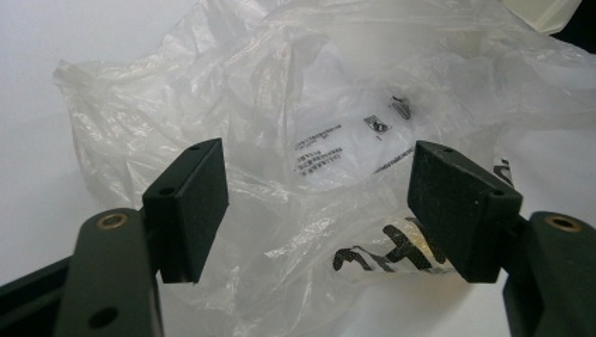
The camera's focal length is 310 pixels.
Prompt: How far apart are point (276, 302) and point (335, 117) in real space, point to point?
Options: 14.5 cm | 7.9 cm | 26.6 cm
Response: 14.5 cm

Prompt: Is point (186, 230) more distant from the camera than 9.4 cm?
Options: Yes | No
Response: No

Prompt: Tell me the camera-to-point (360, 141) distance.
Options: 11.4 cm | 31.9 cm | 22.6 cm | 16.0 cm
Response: 22.6 cm

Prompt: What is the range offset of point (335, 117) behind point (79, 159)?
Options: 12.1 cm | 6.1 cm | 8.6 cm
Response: 6.1 cm

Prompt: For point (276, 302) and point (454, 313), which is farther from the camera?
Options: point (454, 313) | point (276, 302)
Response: point (454, 313)

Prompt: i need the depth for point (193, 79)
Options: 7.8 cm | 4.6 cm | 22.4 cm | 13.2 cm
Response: 22.4 cm

